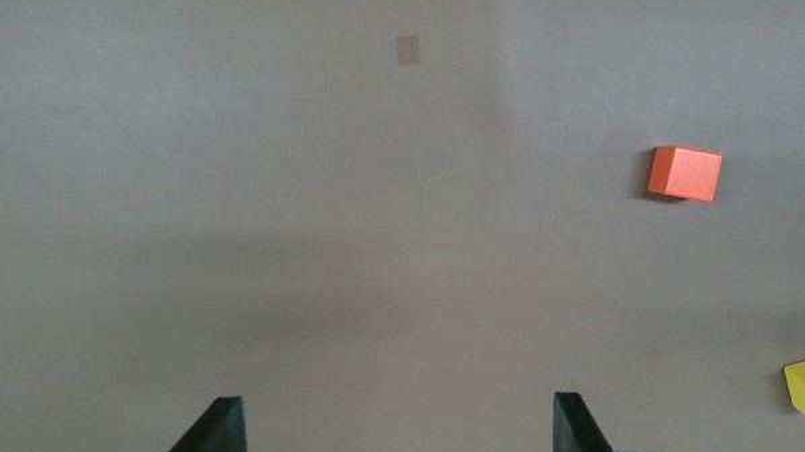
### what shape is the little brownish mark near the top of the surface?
it's roughly square.

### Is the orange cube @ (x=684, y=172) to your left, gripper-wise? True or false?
False.

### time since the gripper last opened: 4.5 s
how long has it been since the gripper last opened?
it's been 4.5 seconds since the gripper last opened.

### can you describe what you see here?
it's a mostly empty, smooth grey surface with a reddish-orange block on the right and part of a yellow object cut off at the right edge. there's a small brownish square mark near the top, and two dark gripper fingers poke in from the bottom.

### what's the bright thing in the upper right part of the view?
it's a reddish-orange block.

